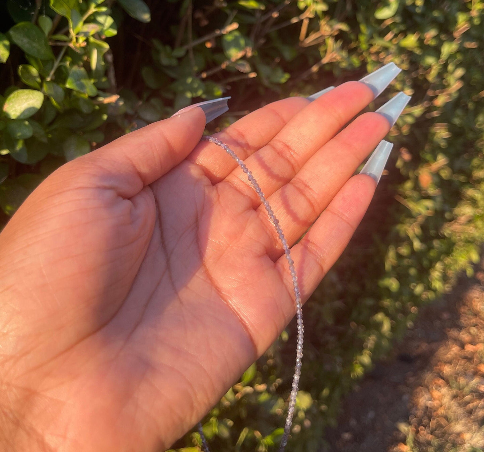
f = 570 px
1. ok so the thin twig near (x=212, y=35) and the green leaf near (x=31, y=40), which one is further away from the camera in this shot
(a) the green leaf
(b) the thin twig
b
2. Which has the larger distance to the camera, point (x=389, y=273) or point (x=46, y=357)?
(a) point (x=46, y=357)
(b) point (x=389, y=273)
b
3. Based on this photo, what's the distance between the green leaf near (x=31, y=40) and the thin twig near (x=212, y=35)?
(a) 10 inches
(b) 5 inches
b
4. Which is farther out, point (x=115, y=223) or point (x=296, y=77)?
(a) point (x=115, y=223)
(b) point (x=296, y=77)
b
